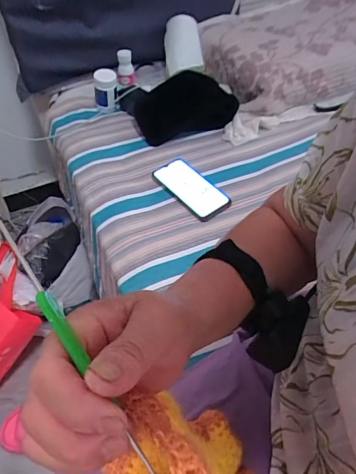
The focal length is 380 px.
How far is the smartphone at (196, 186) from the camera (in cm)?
72.6
